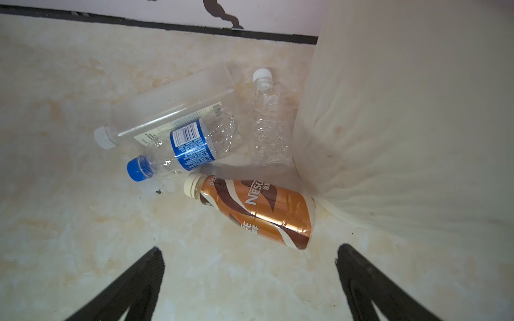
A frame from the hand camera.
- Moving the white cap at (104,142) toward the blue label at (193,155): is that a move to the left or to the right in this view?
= right
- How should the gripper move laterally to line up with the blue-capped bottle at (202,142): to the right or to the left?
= left
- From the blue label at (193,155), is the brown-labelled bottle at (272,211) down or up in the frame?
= down
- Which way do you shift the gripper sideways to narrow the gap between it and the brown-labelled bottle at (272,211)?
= right
